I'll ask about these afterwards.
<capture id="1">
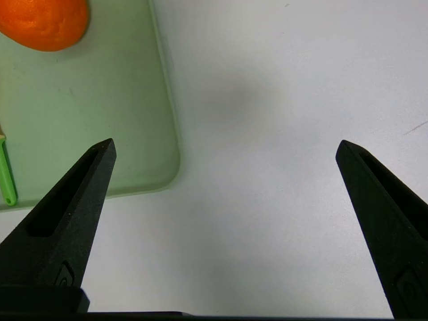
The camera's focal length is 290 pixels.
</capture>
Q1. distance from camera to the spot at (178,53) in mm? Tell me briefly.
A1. 267 mm from the camera.

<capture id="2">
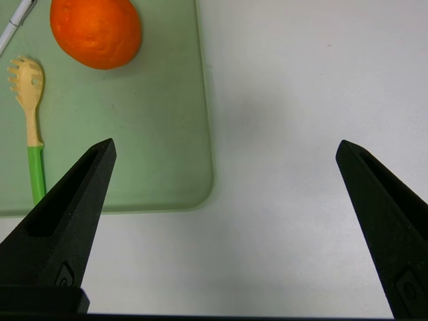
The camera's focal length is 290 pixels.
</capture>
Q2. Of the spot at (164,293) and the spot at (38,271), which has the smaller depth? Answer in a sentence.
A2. The spot at (38,271) is closest.

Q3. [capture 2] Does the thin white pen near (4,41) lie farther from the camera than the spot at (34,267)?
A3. Yes.

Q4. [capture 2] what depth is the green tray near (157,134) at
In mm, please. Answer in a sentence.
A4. The camera is 301 mm from the green tray near (157,134).

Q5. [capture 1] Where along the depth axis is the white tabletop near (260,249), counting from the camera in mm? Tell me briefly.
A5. 289 mm or so.

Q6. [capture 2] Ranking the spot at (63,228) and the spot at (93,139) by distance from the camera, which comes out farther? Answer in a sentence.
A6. The spot at (93,139) is the more distant one.

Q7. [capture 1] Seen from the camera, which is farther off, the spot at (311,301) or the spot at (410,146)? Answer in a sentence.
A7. The farther one is the spot at (311,301).

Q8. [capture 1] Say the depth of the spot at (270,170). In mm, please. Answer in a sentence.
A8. It's roughly 272 mm from the lens.

